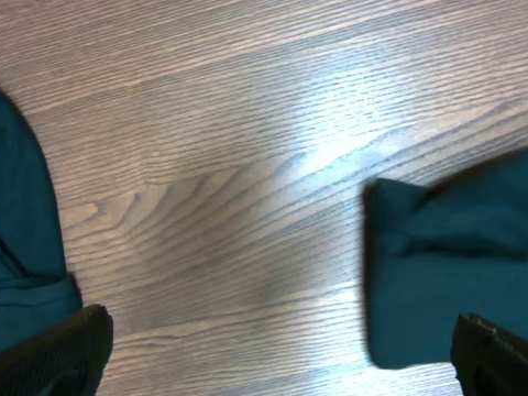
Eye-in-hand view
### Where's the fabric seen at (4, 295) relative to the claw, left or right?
left

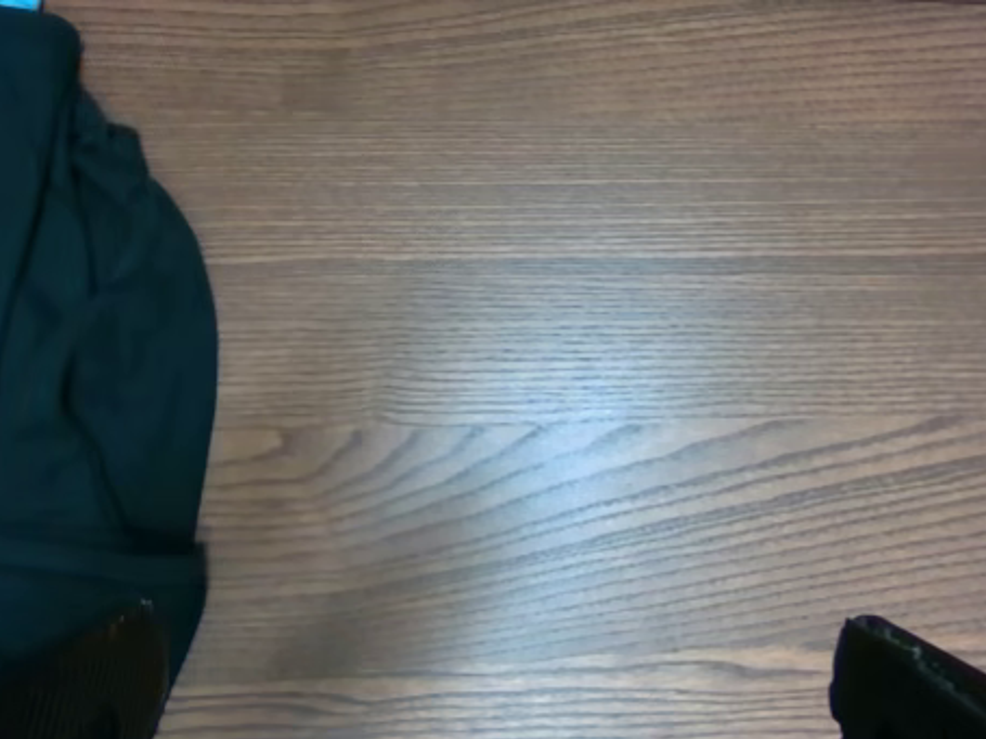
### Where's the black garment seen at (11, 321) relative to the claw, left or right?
left

